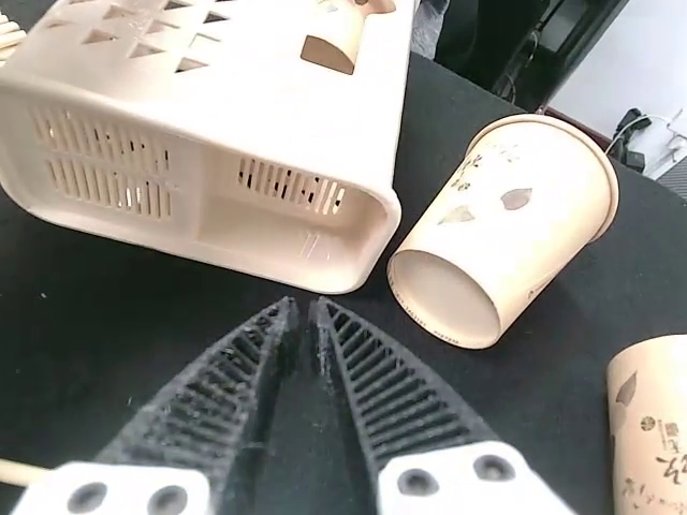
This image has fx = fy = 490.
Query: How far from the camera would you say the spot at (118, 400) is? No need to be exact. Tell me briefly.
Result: Roughly 7 in.
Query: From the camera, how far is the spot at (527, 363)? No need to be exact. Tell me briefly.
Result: It's roughly 9 in from the lens.
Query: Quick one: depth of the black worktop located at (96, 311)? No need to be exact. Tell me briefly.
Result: I'd estimate 7 in.
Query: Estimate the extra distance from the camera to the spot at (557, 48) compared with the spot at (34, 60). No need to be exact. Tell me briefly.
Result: Close to 46 in.
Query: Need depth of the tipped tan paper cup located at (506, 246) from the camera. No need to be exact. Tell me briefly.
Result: 7 in.
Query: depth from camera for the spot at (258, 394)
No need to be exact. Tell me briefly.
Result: 4 in or so.
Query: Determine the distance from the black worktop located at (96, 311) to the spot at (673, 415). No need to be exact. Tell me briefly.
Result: Around 8 in, point to point.
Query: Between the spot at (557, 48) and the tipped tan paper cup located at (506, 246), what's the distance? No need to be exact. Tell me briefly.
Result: They're about 54 in apart.
